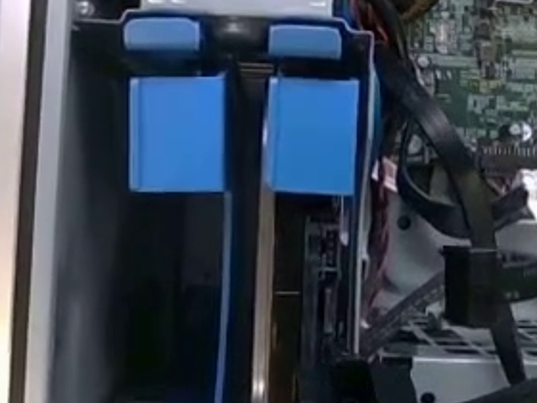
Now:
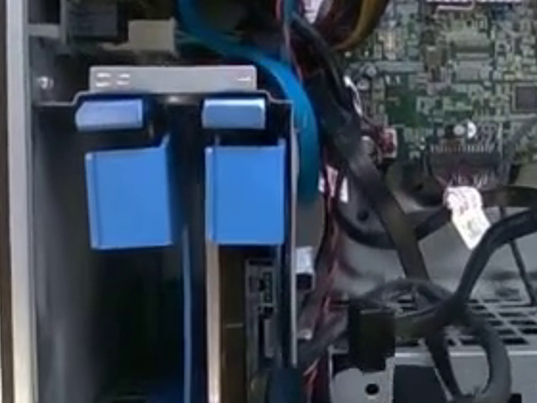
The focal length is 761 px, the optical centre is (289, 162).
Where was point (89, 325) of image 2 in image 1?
[106, 310]
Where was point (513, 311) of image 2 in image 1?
out of view
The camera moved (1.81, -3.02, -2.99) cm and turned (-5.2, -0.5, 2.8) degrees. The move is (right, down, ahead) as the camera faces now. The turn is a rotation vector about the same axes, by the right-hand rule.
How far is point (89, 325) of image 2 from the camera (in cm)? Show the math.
Same point in image 1: (106, 310)
Lens distortion: small
Without the rotation = (106, 310) rotated by (5.2, 0.5, -2.8) degrees = (121, 248)
Shift in y = 248 - 325 = -77 px
Pixels from centre = 248 - 162 = 86 px
Depth = (focal length · move down - pixels from centre · move ahead) / shift = (761 · (-3.02) - 86 · (-2.99)) / (-77) = (-2298.22 - (-257.14)) / (-77) = -2041.08 / (-77) = 26.5 cm
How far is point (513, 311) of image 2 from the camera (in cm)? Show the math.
Same point in image 1: out of view, so can't triangulate
Estimated depth ≈ 31.0 cm
